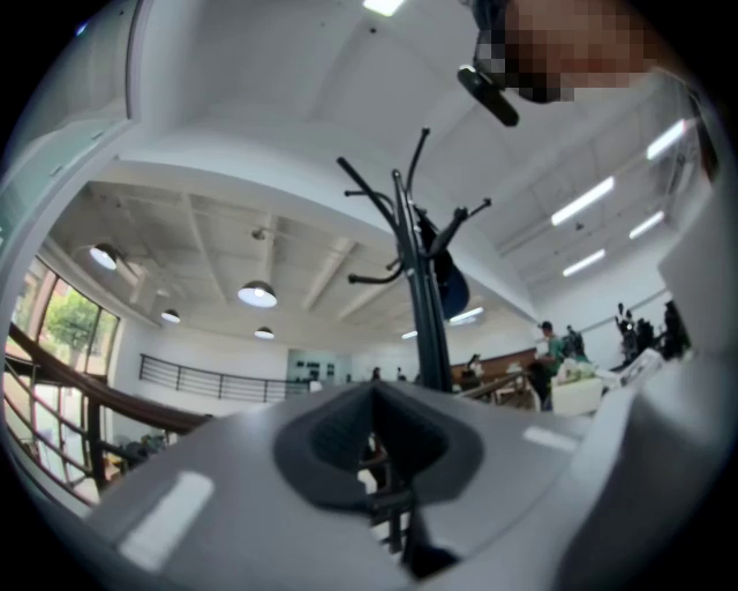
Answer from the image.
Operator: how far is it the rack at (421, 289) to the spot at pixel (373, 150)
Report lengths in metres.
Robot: 2.40
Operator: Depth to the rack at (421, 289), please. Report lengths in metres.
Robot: 0.27
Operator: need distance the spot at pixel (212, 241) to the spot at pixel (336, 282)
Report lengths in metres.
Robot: 2.99
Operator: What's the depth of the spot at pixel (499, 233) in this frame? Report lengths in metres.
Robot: 3.03
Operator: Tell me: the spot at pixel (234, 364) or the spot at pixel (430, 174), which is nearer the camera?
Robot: spot at pixel (430, 174)
